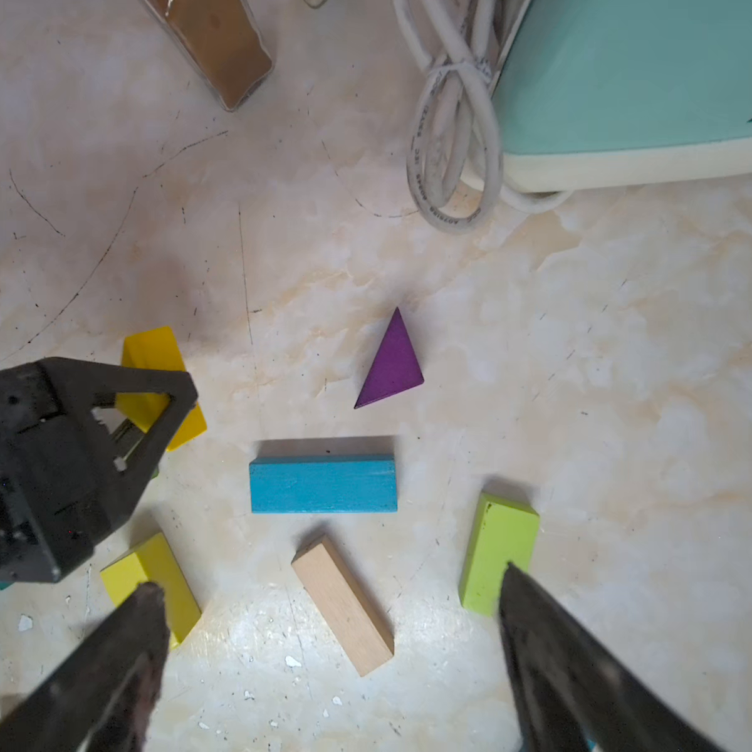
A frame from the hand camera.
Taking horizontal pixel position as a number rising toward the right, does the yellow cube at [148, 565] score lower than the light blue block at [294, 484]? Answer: yes
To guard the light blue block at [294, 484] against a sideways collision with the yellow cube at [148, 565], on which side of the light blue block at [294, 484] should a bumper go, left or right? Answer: left
